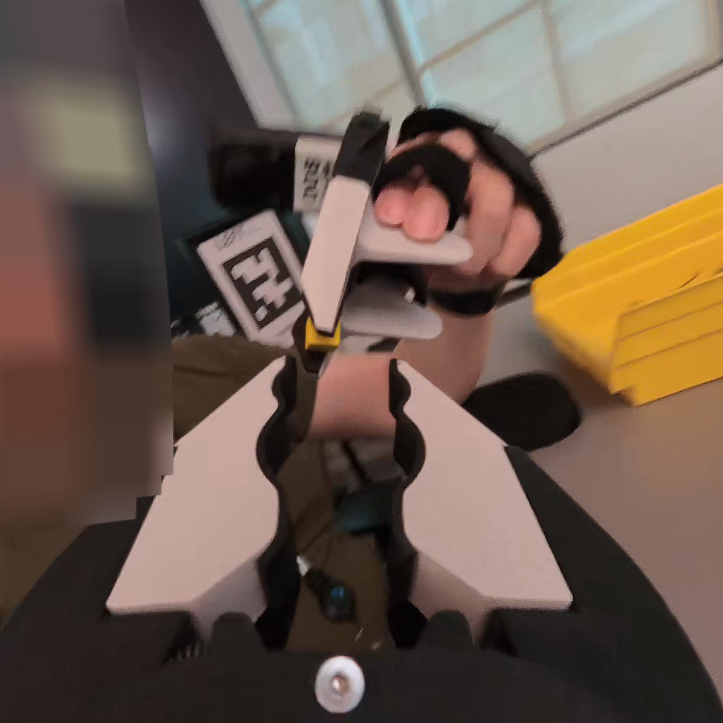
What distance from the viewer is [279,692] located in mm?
46

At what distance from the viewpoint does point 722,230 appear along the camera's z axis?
517 mm

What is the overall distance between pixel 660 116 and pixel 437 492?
10.649ft

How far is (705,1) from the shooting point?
7.793 ft

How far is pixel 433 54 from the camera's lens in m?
2.560

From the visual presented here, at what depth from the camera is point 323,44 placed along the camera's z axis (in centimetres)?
258.8

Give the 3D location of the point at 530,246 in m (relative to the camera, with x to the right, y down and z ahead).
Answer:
(0.080, -0.054, 0.208)

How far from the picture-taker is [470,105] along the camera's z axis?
263.1 cm

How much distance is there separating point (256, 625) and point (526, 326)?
1.767ft

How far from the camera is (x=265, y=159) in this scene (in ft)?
0.791

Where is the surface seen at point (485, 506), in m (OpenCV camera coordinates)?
(0.023, 0.027, 0.077)

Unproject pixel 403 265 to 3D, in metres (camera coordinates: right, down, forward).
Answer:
(0.020, -0.047, 0.213)

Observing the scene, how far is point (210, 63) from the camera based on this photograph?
4.245 ft

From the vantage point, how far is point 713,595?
23.3cm

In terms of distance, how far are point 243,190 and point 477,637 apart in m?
0.248

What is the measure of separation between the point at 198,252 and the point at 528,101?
2.567 metres

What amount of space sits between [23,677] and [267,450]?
0.177 feet

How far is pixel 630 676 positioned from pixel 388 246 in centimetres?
13.7
